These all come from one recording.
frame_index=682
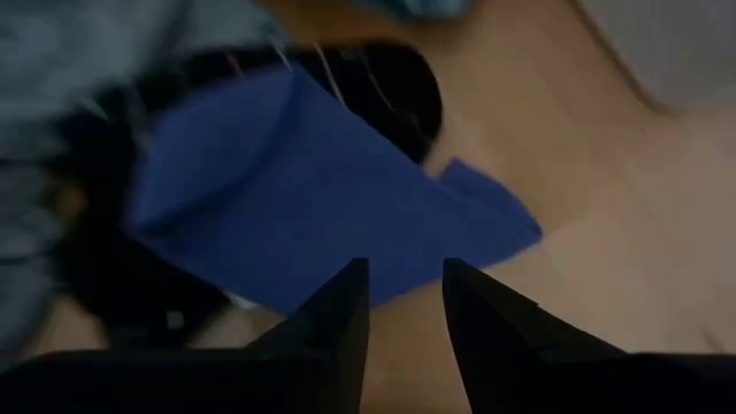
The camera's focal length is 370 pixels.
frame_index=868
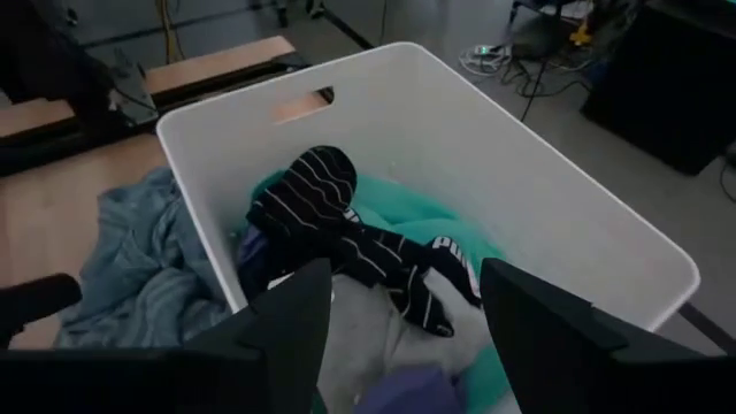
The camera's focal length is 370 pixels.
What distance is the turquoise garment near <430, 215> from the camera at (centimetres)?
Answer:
About 47.3 centimeters
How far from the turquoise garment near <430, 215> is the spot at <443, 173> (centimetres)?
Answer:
About 5.7 centimeters
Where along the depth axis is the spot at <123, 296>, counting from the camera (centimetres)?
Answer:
About 41.2 centimeters
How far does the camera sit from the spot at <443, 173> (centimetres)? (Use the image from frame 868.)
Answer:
About 47.6 centimeters
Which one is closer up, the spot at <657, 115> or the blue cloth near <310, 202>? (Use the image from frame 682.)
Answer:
The blue cloth near <310, 202>
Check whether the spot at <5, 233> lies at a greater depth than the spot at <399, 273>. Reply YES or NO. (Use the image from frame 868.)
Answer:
YES
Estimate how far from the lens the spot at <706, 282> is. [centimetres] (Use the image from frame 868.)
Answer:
About 129.7 centimeters
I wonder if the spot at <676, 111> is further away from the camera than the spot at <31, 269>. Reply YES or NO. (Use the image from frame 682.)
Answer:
YES
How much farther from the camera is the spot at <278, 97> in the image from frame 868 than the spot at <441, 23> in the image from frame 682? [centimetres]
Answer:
19.7 centimeters
